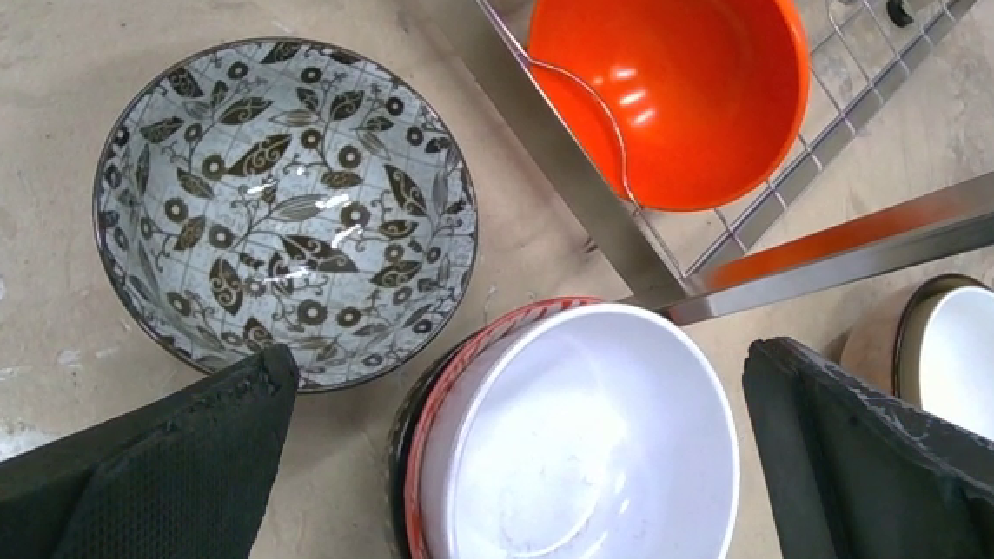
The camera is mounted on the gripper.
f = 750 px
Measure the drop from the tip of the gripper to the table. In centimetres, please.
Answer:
approximately 16.1cm
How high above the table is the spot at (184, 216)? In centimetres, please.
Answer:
approximately 1.6cm
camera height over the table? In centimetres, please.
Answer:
approximately 29.3cm
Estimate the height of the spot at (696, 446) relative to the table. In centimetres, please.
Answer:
approximately 8.1cm
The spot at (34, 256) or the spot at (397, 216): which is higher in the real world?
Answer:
the spot at (397, 216)
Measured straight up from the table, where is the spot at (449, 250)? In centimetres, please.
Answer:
approximately 4.7cm
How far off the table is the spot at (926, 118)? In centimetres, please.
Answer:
approximately 0.0cm
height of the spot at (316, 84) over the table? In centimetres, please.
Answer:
approximately 4.2cm
